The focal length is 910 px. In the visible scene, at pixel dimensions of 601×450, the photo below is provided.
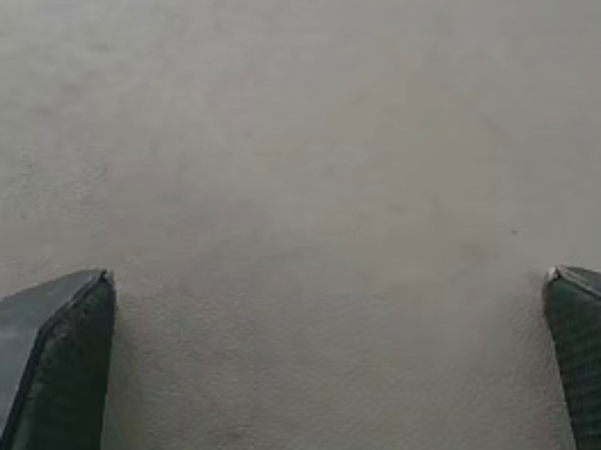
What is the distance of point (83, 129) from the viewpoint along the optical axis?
0.387 ft

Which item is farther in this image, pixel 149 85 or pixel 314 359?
pixel 149 85

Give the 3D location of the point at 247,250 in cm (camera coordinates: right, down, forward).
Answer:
(-0.7, 0.3, 11.0)

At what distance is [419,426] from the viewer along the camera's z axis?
0.099m

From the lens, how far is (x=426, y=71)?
5.24 inches

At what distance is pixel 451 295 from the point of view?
0.110 meters

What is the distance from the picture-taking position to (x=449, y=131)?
0.414ft

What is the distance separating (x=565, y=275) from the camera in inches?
4.32

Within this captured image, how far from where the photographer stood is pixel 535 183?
0.123 m

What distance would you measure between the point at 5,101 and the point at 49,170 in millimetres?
13

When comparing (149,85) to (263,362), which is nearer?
(263,362)

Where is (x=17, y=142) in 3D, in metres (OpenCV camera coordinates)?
(-0.037, -0.011, 0.116)

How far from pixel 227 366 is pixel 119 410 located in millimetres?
13

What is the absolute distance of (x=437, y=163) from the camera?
0.122m

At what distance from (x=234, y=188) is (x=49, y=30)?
0.037 metres

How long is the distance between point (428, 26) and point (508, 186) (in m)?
0.032

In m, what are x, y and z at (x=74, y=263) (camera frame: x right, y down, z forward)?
(-0.027, 0.005, 0.107)

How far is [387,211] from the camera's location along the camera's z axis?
0.116m

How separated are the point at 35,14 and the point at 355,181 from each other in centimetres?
5.3

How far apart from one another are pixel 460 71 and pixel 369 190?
0.028 meters
